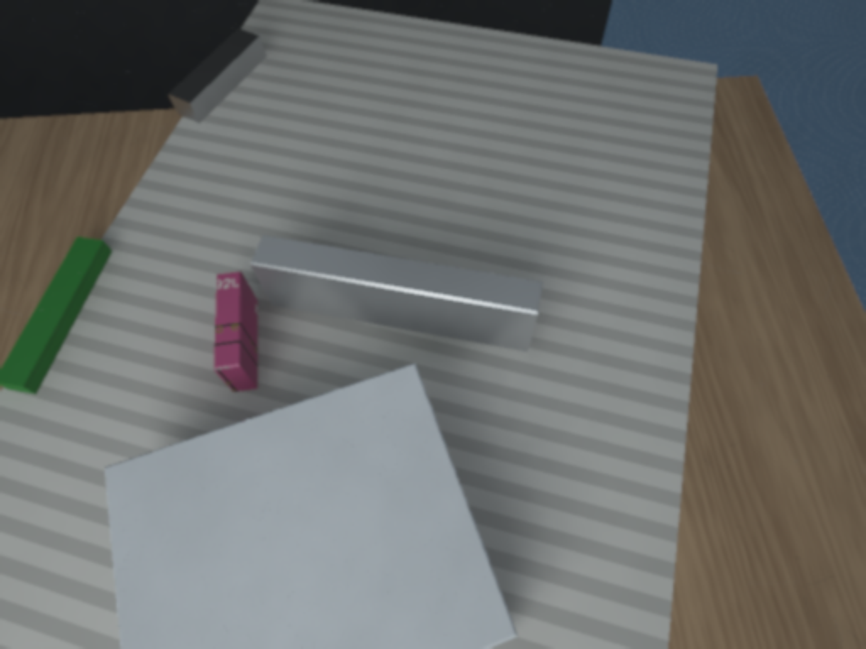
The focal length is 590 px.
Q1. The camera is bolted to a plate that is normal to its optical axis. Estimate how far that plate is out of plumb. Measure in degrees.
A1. roughly 62°

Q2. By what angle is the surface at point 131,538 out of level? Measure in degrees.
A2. roughly 0°

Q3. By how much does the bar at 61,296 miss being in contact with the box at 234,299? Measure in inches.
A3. roughly 3.2 inches

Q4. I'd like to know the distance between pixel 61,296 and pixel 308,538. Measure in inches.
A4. roughly 7.9 inches

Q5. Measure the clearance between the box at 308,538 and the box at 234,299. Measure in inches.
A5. roughly 1.3 inches

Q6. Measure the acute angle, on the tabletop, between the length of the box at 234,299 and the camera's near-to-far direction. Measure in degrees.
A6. roughly 5°

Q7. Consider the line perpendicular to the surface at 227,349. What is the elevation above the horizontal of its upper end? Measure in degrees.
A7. roughly 90°

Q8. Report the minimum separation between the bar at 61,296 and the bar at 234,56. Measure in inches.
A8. roughly 4.2 inches

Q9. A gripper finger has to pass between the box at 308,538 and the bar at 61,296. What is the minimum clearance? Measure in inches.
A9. roughly 3.3 inches

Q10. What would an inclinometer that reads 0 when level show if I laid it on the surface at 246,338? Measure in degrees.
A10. roughly 88°

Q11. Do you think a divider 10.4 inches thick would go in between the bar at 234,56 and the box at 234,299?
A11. no

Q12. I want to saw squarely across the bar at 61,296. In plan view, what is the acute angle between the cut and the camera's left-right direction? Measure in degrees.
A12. roughly 14°

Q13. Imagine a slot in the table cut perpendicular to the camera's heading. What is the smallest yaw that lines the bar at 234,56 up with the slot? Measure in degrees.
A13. roughly 61°

